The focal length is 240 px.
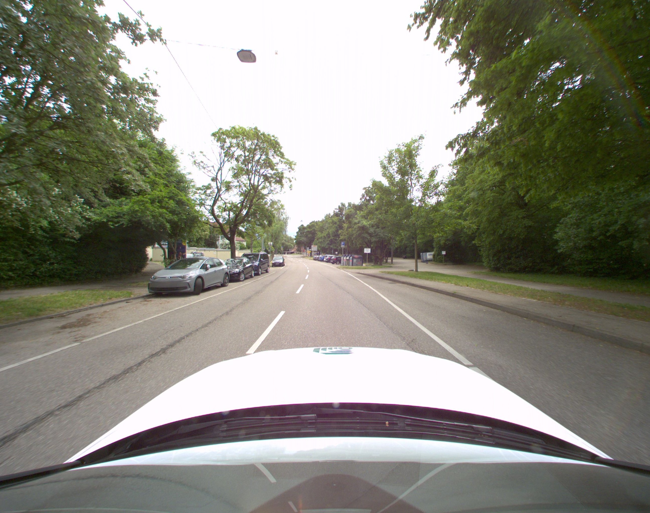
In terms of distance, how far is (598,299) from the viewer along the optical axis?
800 cm

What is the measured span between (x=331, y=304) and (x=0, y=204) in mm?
9776

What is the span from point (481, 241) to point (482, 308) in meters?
18.4

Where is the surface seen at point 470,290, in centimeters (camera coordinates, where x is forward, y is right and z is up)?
(922, 534, -135)

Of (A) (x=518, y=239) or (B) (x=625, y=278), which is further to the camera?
(A) (x=518, y=239)

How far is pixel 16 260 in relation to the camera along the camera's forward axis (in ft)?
30.7

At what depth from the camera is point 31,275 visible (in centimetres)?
1020

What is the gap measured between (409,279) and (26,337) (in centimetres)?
1356

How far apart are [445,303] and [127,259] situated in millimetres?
17192

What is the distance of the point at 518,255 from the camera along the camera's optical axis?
18.3 m

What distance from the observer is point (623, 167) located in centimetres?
727

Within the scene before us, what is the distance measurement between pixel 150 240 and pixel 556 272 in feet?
88.9

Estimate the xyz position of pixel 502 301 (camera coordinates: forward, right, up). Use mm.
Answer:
(7171, 5108, -1342)

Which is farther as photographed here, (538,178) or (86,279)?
(86,279)

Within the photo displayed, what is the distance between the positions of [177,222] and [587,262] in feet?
79.5

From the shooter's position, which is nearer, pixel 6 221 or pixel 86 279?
pixel 6 221

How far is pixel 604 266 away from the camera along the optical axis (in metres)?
16.7

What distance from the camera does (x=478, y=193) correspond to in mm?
19472

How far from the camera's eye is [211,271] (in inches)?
440

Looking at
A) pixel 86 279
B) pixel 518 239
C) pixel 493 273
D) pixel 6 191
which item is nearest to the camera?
pixel 6 191

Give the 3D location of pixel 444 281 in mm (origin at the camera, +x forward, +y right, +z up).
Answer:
(12203, 5755, -1315)

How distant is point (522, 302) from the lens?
6.98m

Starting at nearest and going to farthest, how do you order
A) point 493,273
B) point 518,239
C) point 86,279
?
point 86,279 → point 518,239 → point 493,273
